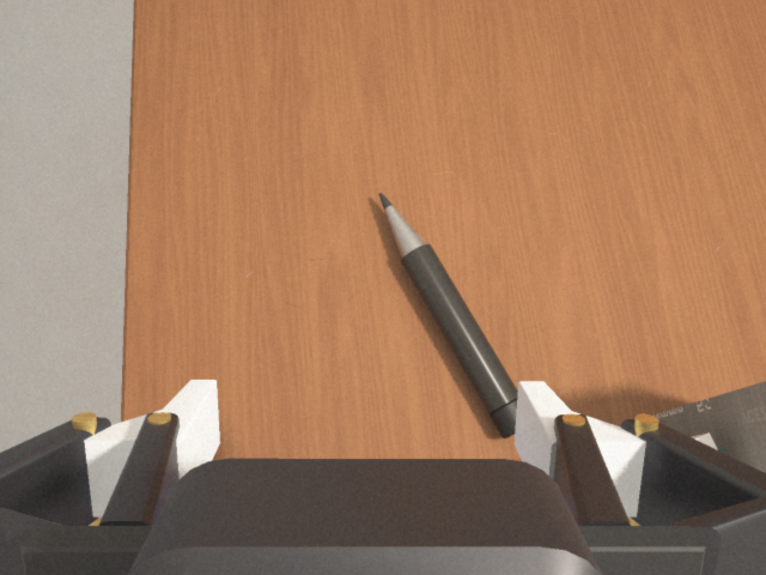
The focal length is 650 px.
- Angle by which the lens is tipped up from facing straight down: 20 degrees
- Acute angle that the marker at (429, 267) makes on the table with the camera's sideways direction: 61 degrees
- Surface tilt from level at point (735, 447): 90 degrees
